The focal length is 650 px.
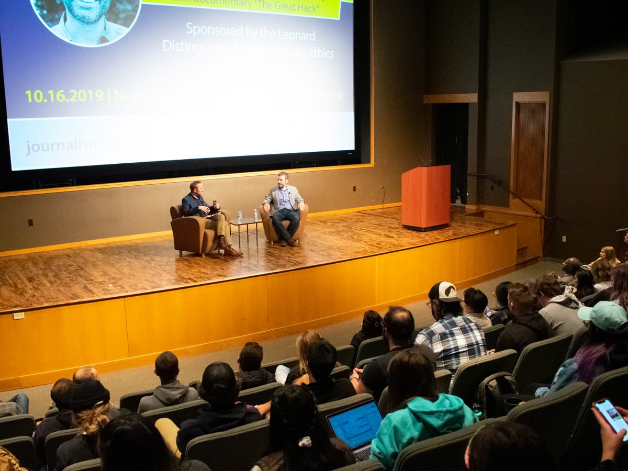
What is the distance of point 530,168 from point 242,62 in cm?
459

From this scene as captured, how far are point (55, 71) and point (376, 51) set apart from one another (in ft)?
16.9

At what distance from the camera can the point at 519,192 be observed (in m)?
10.1

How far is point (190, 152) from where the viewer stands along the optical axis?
29.7ft

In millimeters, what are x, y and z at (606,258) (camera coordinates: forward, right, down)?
(5840, 2611, 203)

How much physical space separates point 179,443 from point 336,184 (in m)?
8.19

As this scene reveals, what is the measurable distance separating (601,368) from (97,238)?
7.16m

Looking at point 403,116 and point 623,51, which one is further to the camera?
point 403,116

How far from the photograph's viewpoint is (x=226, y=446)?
8.59 ft

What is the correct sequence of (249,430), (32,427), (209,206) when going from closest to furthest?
(249,430) < (32,427) < (209,206)

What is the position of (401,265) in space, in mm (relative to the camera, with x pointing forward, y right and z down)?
(7535, 1010, 341)

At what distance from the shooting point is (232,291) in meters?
6.35

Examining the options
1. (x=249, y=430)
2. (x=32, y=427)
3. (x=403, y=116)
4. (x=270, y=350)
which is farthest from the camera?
(x=403, y=116)

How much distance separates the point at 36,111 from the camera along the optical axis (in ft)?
26.0

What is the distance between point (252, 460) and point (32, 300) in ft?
12.6

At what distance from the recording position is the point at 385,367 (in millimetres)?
3369

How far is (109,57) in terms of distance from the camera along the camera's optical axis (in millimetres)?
8312

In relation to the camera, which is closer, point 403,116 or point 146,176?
point 146,176

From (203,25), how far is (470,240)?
4616mm

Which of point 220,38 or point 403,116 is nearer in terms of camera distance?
point 220,38

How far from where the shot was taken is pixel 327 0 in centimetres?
998

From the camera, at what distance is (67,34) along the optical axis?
8.01 metres

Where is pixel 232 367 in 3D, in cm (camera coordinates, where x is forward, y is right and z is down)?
(590, -73, 119)
